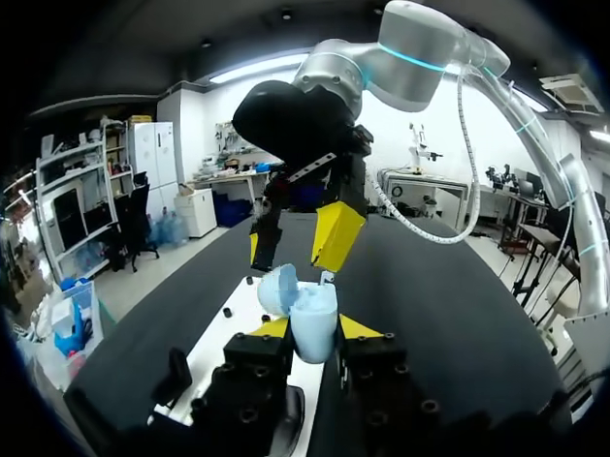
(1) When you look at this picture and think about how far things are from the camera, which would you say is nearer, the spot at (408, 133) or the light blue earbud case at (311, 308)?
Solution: The light blue earbud case at (311, 308)
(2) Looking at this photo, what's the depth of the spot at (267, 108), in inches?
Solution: Approximately 5.7 in
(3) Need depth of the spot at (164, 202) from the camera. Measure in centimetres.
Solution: Approximately 272.2 cm
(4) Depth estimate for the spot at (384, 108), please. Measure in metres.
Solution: Approximately 2.422 m
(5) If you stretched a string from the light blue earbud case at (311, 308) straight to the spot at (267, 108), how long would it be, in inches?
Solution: Approximately 5.9 in
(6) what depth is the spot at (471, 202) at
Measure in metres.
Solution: Approximately 2.174 m
